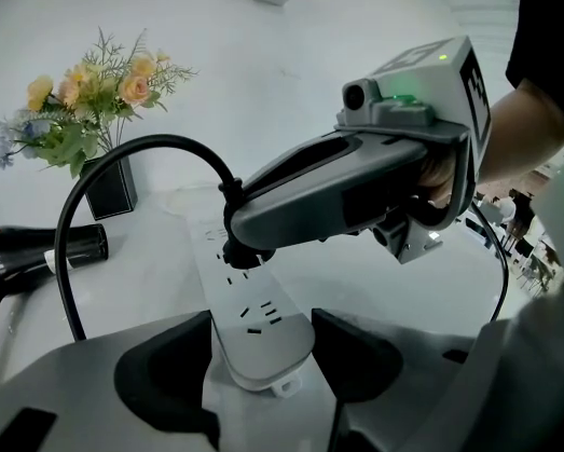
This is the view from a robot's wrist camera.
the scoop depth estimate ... no scoop visible
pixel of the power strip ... x=262, y=326
